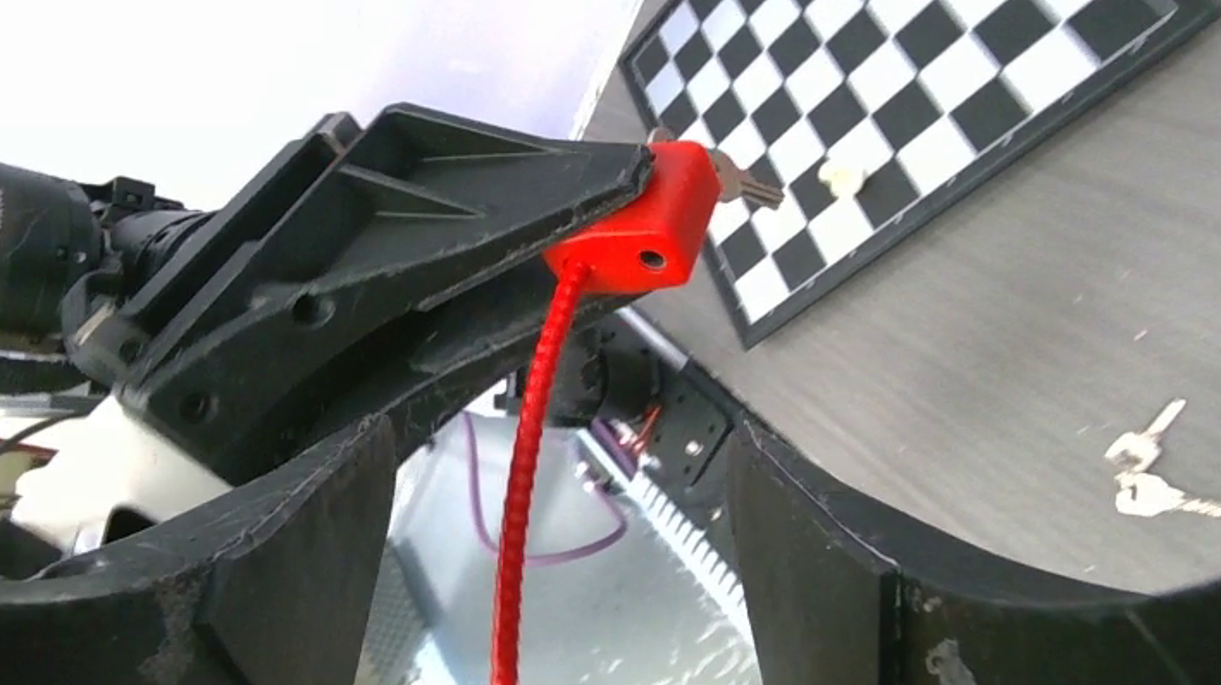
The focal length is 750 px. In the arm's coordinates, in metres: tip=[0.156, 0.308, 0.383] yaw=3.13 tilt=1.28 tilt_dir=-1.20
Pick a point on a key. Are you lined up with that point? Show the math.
Key: pixel (1135, 450)
Going straight down, the gripper lands at: (1120, 481)
Error right in the image ≈ 0.009 m
Error up in the image ≈ 0.015 m
Image right, in the arm's axes = (cos(yaw), sin(yaw)) = (cos(3.13), sin(3.13)) = (-1.000, 0.012)
Image up, in the arm's axes = (-sin(yaw), cos(yaw)) = (-0.012, -1.000)
Move = error right · image right + error up · image up = 0.009 · (-1.000, 0.012) + 0.015 · (-0.012, -1.000) = (-0.009, -0.015) m
New position = tip + move = (0.156, 0.308) + (-0.009, -0.015) = (0.147, 0.293) m
Length of the move = √((-0.009)² + (-0.015)²) = 0.017 m
Lined up (within 0.02 m)? 0.017 < 0.02, so yes
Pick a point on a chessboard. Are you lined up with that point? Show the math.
Chessboard: pixel (891, 54)
Going straight down, the gripper lands at: (1120, 481)
Error right in the image ≈ -0.082 m
Error up in the image ≈ 0.274 m
Image right, in the arm's axes = (cos(yaw), sin(yaw)) = (cos(3.13), sin(3.13)) = (-1.000, 0.012)
Image up, in the arm's axes = (-sin(yaw), cos(yaw)) = (-0.012, -1.000)
Move = error right · image right + error up · image up = -0.082 · (-1.000, 0.012) + 0.274 · (-0.012, -1.000) = (0.079, -0.275) m
New position = tip + move = (0.156, 0.308) + (0.079, -0.275) = (0.235, 0.033) m
Length of the move = √(0.079² + (-0.275)²) = 0.286 m
Lined up (within 0.02 m)? 0.286 ≥ 0.02, so no
